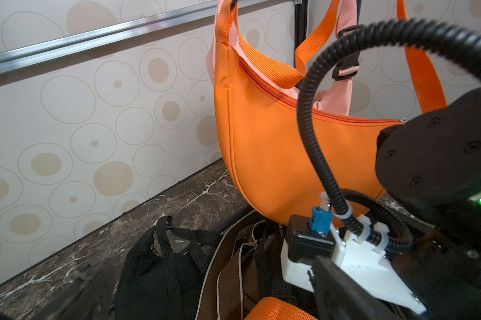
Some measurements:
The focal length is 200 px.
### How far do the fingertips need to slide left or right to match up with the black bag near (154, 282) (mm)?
left 112 mm

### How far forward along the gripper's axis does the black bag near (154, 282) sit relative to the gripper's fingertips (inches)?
roughly 6.6 in

